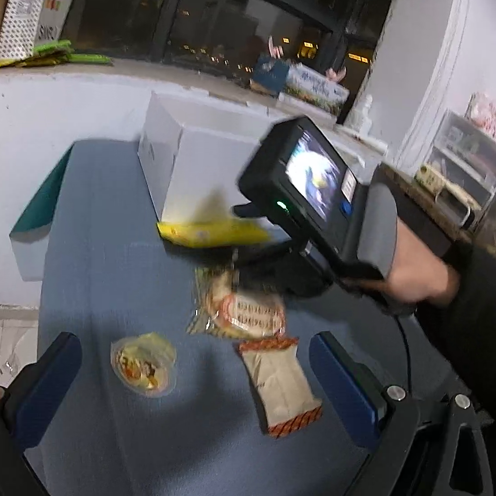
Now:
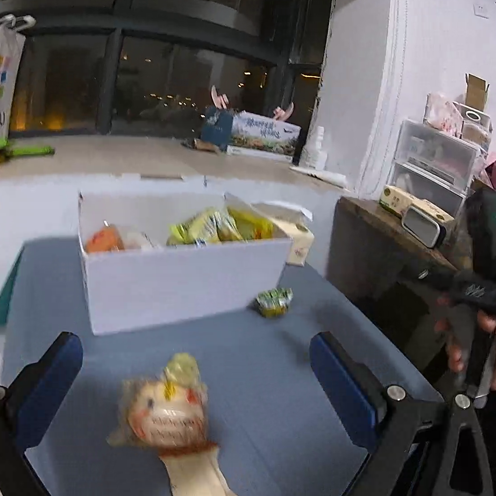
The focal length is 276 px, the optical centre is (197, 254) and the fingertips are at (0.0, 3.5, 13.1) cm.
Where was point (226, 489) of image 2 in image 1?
[308, 392]
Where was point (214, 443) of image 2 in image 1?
[292, 341]
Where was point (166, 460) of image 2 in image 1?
[247, 356]
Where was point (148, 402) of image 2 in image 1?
[231, 287]
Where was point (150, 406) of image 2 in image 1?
[233, 291]
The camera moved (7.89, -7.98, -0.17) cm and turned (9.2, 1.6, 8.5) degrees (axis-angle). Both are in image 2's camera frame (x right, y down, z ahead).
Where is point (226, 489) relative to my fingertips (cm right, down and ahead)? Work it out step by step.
In image 1: (308, 392)
Lens distortion: too large to triangulate
Depth by eye ≈ 17.7 cm
Right of the camera ≈ 2.5 cm
Down from the camera ≈ 20.9 cm
Offset = (right, down, depth) − fingertips = (2.5, 20.9, 17.7) − (0.0, 3.5, 13.1) = (2.5, 17.4, 4.6) cm
If I closed now, would that point be between the fingertips? no
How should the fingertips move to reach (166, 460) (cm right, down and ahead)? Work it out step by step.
In image 1: (247, 356)
Lens distortion: too large to triangulate
Depth by eye ≈ 19.4 cm
Right of the camera ≈ -2.8 cm
Down from the camera ≈ 18.4 cm
Offset = (right, down, depth) − fingertips = (-2.8, 18.4, 19.4) − (0.0, 3.5, 13.1) = (-2.8, 14.9, 6.3) cm
If I closed now, would that point be between the fingertips? no
